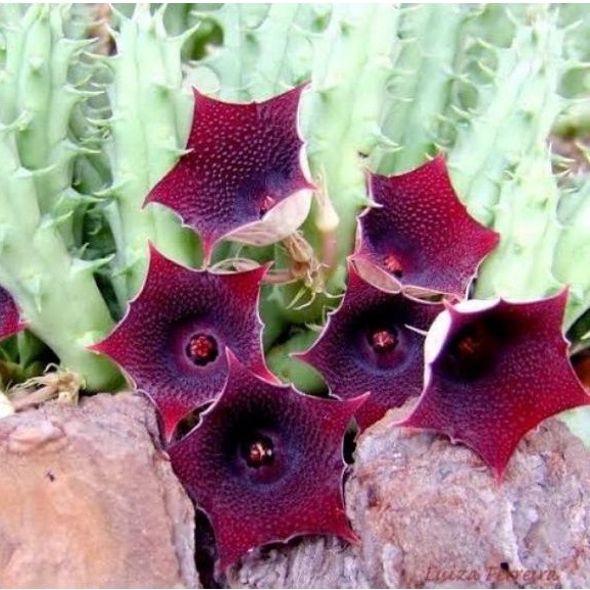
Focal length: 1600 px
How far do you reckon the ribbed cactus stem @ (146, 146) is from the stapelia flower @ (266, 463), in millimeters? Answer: approx. 90mm
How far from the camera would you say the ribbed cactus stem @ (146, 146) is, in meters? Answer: approx. 0.418m
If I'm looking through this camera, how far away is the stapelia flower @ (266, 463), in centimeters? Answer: approx. 39.6cm
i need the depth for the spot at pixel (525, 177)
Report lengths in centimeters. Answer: approx. 42.0cm
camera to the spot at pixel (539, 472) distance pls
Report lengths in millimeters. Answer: approx. 396mm
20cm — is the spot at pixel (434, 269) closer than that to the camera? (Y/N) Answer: N
